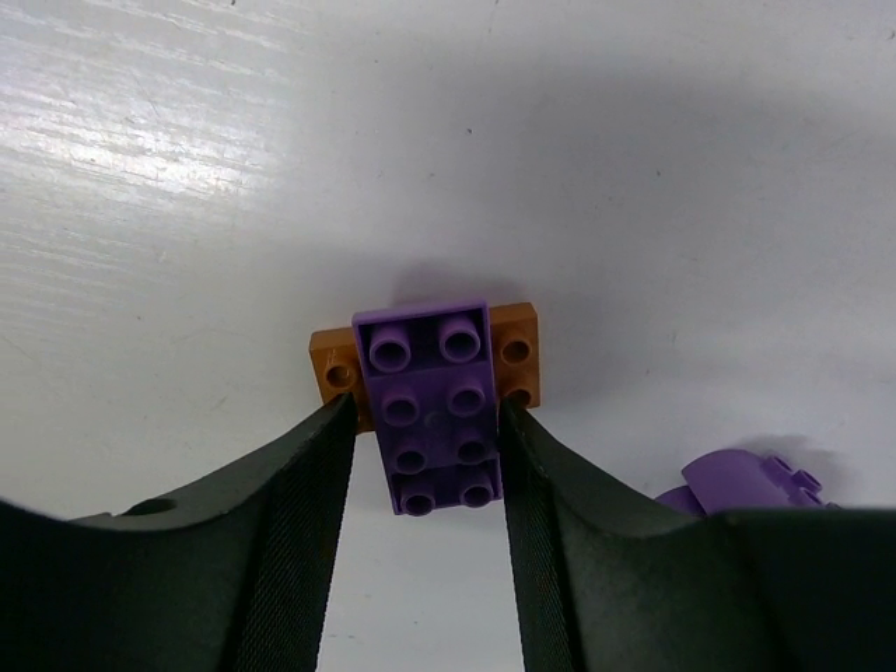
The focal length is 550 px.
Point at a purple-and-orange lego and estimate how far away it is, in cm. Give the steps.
Position in the image: (427, 370)
Endpoints: (372, 416), (496, 400)
Size in the image = sqrt((496 - 372)**2 + (416 - 400)**2) = 125 px
Physical size ~ 3.2 cm
Depth = focal length * physical size / size in the image = 550 * 3.2 / 125 = 14.1 cm
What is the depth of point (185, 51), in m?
0.119
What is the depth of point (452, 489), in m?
0.151
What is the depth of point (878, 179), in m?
0.147
